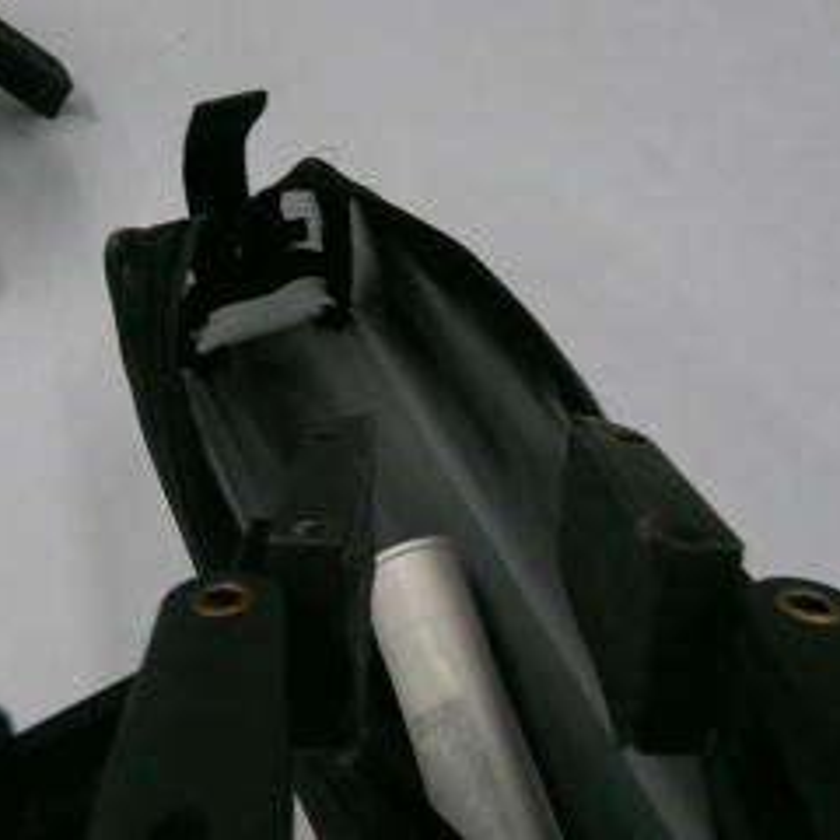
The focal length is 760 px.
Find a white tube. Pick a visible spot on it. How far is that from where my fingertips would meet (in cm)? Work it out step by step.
Where the fingertips would meet: pixel (454, 463), depth ≈ 11.2 cm
White tube: pixel (484, 792), depth ≈ 16.0 cm
Forward = object depth − fingertip depth = 16.0 − 11.2 = 4.8 cm
Right of the fingertips ≈ 1.0 cm
Down from the fingertips ≈ 7.3 cm
Total distance = √(forward² + right² + down²) = √(4.8² + 1.0² + 7.3²) = 8.8 cm
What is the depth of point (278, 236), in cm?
21.4
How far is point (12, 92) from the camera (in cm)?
29.9
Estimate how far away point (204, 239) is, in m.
0.20
